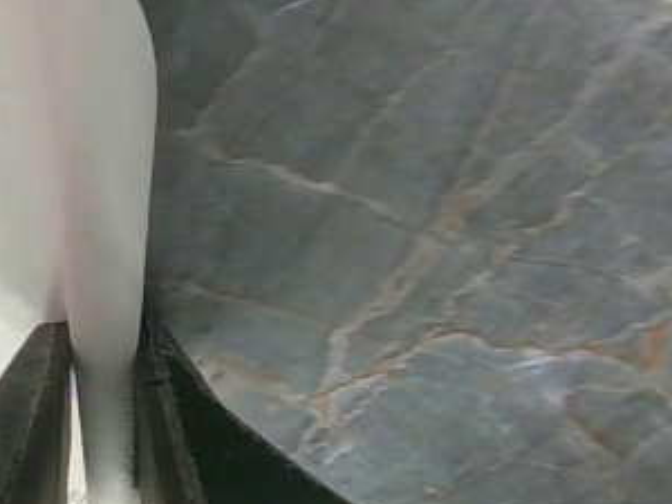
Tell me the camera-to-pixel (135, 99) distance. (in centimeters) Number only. 12.5
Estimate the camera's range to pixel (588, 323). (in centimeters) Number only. 15.2
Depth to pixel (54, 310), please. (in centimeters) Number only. 14.4
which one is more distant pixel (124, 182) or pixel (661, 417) pixel (661, 417)
